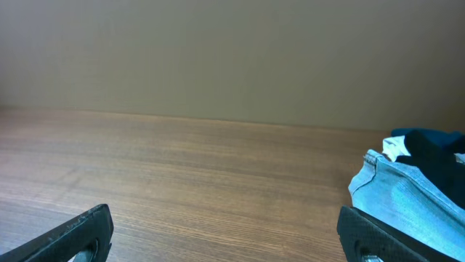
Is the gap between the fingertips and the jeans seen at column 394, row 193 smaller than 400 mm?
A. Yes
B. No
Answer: A
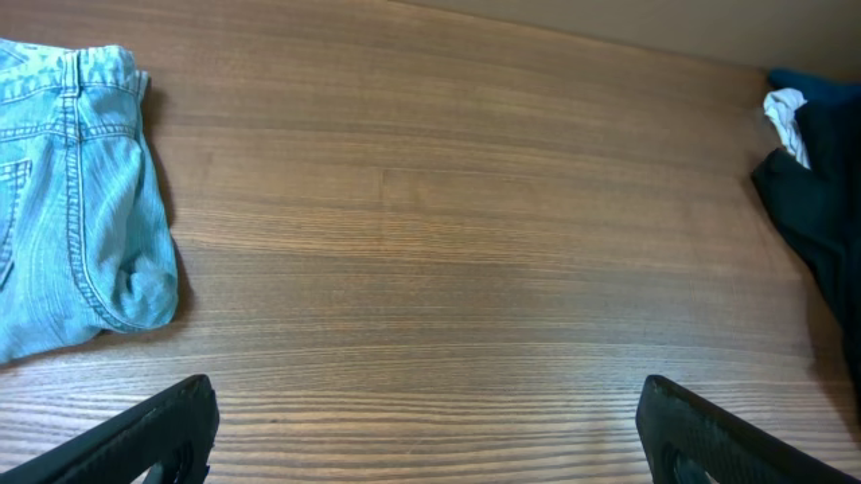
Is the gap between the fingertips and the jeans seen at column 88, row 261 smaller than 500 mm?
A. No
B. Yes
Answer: B
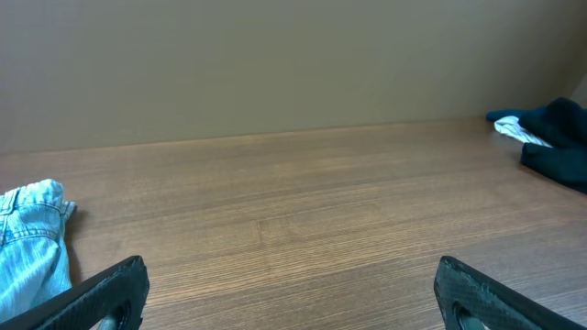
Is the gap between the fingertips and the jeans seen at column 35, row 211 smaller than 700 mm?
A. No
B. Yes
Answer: B
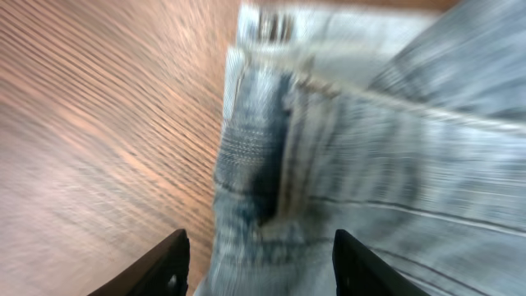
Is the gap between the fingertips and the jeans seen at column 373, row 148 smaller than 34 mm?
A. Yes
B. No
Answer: B
